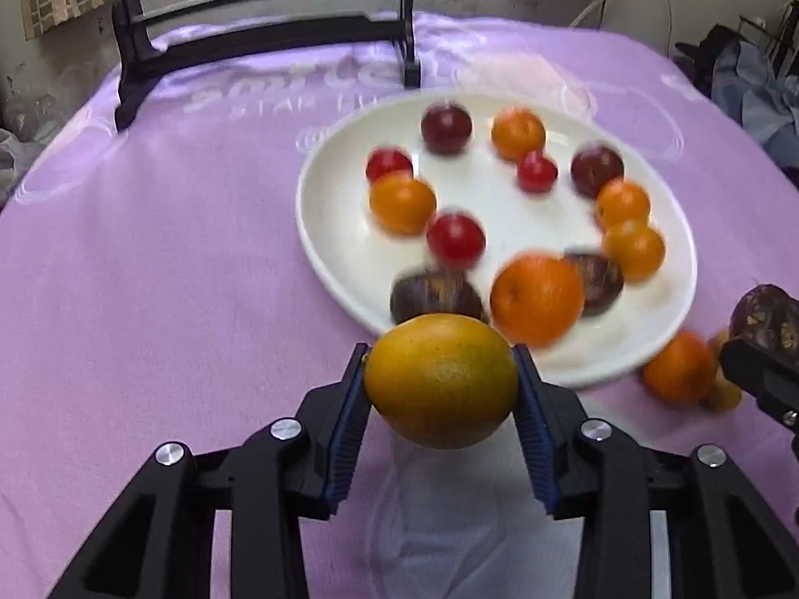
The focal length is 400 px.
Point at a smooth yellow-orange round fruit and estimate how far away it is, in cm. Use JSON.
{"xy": [439, 375], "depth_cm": 9.3}
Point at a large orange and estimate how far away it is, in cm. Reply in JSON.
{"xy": [536, 299], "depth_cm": 17.0}
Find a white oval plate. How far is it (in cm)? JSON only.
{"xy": [357, 261], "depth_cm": 21.8}
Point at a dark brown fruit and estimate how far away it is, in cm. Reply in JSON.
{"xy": [601, 279], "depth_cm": 19.9}
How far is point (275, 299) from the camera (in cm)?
20.8
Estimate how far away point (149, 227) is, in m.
0.231
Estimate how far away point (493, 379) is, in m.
0.097
